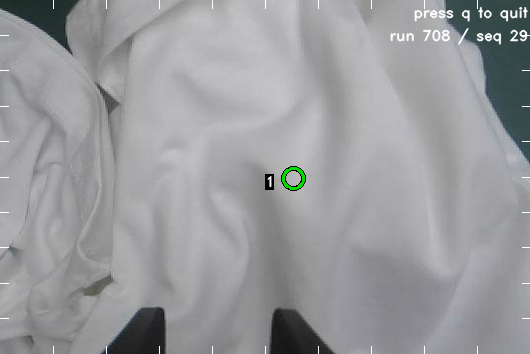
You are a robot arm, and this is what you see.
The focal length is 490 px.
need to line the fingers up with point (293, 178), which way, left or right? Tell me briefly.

Right, I think.

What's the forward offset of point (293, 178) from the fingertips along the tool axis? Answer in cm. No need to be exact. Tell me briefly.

Estimated 9cm.

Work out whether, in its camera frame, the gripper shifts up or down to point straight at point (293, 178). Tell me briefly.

Up, toward point (293, 178).

